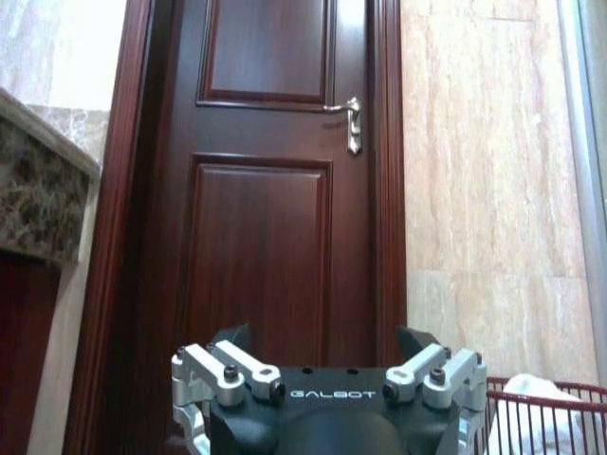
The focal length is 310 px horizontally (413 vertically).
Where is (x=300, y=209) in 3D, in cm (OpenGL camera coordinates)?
(-2.2, 5.0, -93.4)

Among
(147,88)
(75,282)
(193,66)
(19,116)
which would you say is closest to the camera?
(19,116)

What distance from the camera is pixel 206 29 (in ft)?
3.398

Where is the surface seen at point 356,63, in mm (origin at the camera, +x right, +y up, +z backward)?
(162, 420, -1022)

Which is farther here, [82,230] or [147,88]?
[147,88]

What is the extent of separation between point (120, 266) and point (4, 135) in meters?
0.310

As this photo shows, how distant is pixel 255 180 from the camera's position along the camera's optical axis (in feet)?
3.096

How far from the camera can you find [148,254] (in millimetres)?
889

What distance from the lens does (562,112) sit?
0.894 m

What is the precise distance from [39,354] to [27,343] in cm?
5.9

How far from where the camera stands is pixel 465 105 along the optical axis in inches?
35.24

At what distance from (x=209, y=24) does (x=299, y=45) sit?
1.024ft

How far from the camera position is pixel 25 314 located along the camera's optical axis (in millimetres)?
666

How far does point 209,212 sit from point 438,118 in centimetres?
70.3

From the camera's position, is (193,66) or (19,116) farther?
(193,66)

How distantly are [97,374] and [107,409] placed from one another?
7.7cm

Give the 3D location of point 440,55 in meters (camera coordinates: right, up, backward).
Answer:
(0.401, 0.399, -0.922)

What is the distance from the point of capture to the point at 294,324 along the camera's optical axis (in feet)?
2.910

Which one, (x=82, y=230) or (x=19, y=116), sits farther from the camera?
(x=82, y=230)

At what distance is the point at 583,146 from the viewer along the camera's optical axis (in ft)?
2.797

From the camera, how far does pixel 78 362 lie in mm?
734

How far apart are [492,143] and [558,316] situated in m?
0.383

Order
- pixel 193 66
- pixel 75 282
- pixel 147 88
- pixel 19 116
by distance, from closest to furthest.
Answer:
pixel 19 116 → pixel 75 282 → pixel 147 88 → pixel 193 66
